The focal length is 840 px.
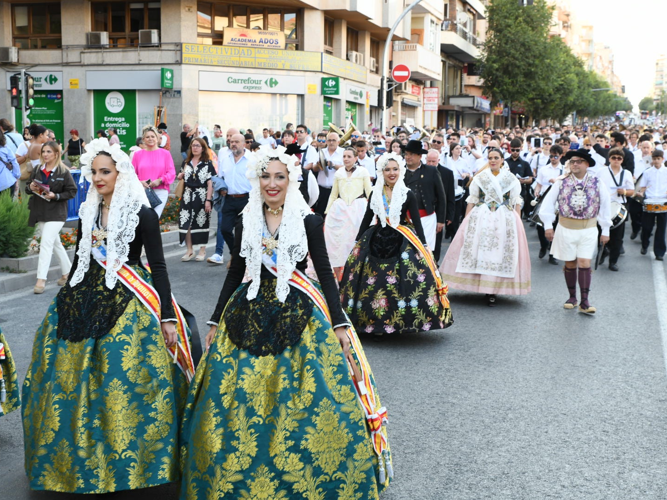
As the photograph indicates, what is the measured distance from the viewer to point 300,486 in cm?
370

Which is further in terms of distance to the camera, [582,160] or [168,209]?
[168,209]

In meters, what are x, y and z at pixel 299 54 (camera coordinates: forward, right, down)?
(32.27, -1.30, -7.48)

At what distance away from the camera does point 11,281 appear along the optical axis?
992 centimetres

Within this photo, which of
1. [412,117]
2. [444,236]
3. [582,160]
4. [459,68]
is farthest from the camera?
[459,68]

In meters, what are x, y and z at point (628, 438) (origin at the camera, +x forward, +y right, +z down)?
(5.34, 1.86, 1.19)

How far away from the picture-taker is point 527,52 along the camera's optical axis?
5821cm

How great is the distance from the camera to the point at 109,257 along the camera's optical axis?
419 cm

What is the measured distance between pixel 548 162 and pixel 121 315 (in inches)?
571

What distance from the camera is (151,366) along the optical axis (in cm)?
401

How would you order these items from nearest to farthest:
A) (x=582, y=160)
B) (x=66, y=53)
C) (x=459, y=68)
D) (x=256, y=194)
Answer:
(x=256, y=194)
(x=582, y=160)
(x=66, y=53)
(x=459, y=68)

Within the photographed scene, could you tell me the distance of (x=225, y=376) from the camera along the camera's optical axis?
3839 millimetres

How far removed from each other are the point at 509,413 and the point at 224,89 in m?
26.7

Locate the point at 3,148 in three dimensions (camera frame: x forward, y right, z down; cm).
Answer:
(1243, -488, -150)

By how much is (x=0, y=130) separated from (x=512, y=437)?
31.2 feet

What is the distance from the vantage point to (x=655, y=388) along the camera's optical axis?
6.49 metres

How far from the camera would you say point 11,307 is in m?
8.95

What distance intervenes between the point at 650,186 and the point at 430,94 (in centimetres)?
1498

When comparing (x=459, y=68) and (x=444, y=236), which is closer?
(x=444, y=236)

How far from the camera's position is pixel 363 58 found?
38.9m

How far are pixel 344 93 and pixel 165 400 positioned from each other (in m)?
32.4

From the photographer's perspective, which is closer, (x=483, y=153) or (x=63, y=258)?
(x=63, y=258)

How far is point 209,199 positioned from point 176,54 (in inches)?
756
